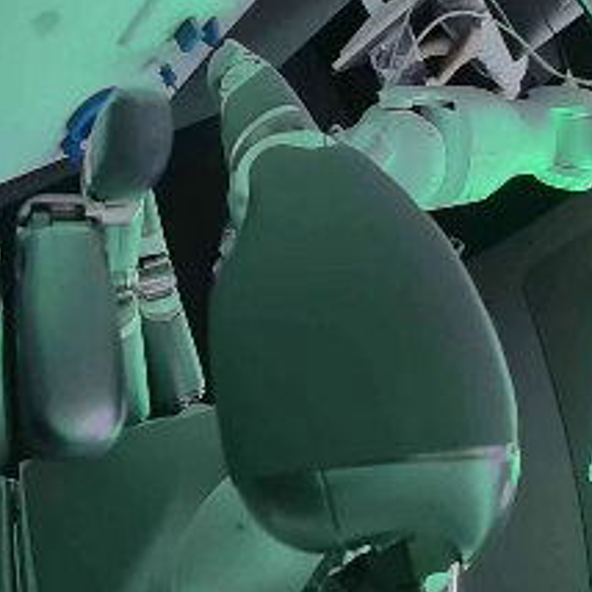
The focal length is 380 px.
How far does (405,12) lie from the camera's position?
141.1 centimetres

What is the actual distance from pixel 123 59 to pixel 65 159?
0.564ft

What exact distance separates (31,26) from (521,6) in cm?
166.2

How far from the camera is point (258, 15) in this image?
39.3 centimetres

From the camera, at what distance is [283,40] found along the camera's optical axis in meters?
0.587

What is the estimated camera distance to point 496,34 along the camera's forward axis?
1300 mm

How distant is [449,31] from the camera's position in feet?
4.882

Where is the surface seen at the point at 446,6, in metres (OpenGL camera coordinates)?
(0.724, 0.966, -1.395)

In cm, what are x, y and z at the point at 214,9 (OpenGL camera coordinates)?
(-6.7, 20.5, -28.4)

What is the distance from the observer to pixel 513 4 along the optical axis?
1186 mm

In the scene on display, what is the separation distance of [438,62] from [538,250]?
5.933 ft

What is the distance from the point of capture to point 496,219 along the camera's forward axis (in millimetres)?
3103

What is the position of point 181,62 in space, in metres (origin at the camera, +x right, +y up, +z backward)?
(-0.117, 0.197, -0.344)

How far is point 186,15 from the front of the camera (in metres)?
0.257

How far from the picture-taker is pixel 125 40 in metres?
0.227
